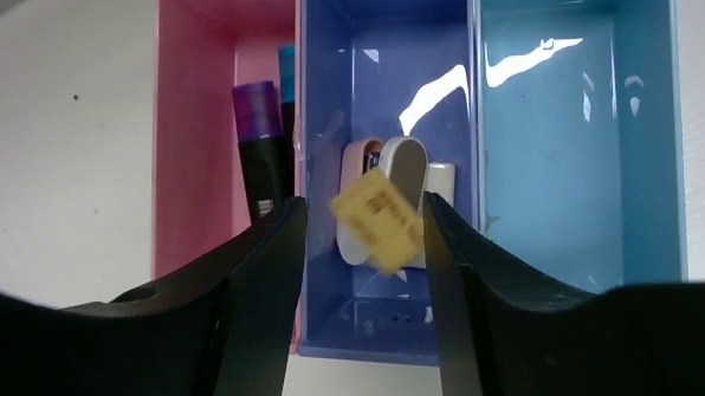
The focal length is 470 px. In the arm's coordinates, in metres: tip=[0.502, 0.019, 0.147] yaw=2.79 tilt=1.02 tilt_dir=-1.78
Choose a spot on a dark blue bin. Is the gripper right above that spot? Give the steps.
Dark blue bin: at (387, 23)
Where the gripper would land: (397, 204)
Error right in the picture ~ -0.014 m
Error up in the picture ~ 0.101 m
Picture right, in the arm's axes = (cos(yaw), sin(yaw)) = (cos(2.79), sin(2.79)) = (-0.939, 0.344)
Picture up, in the arm's axes = (-sin(yaw), cos(yaw)) = (-0.344, -0.939)
Move = error right * picture right + error up * picture up = -0.014 * (-0.939, 0.344) + 0.101 * (-0.344, -0.939) = (-0.022, -0.100) m
Target = tip + move = (0.502, 0.019) + (-0.022, -0.100) = (0.480, -0.081) m
Distance to move = sqrt((-0.022)**2 + (-0.100)**2) = 0.102 m
Lined up (within 0.02 m)? 0.102 >= 0.02, so no
